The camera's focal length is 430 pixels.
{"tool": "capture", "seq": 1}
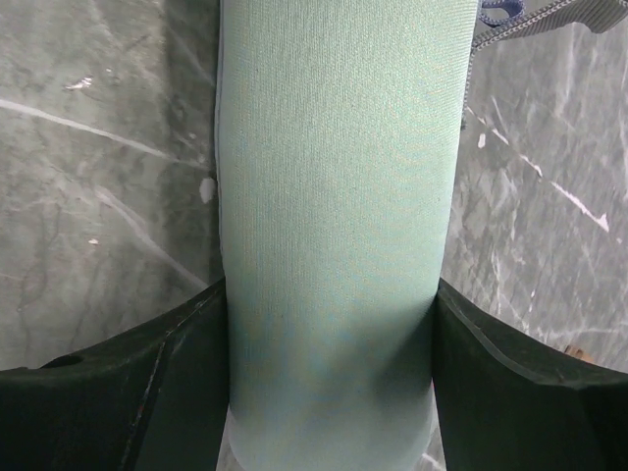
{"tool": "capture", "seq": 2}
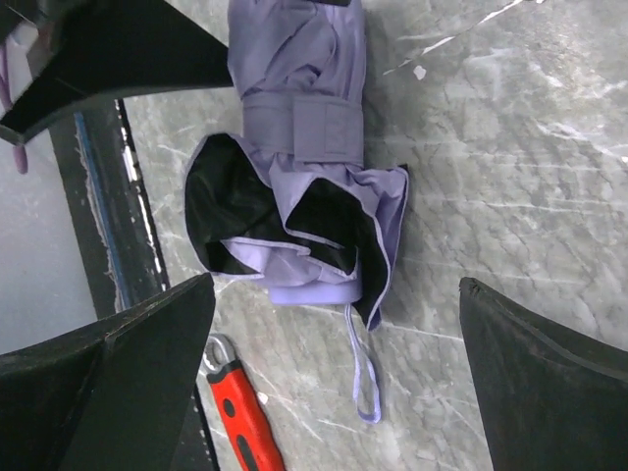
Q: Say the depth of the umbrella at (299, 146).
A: Approx. 20.2 cm
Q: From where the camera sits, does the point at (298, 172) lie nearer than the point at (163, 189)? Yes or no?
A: Yes
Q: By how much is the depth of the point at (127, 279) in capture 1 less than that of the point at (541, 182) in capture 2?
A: 4.5 cm
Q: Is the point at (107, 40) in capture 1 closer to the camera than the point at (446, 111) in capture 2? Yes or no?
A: Yes
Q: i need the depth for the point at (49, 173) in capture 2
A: Approx. 46.6 cm
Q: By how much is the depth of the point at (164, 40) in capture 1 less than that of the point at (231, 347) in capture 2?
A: 19.5 cm
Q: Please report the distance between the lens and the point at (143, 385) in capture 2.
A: Approx. 10.4 cm
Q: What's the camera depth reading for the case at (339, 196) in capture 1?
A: Approx. 10.4 cm
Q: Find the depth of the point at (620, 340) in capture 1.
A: Approx. 37.1 cm
